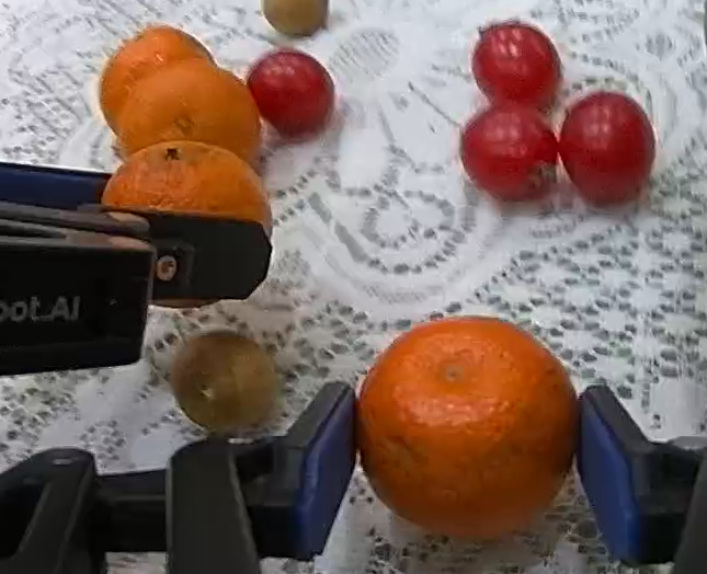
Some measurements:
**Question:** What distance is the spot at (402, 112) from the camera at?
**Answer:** 29 cm

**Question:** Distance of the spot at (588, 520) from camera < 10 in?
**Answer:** yes

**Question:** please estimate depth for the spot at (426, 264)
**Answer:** 24 cm

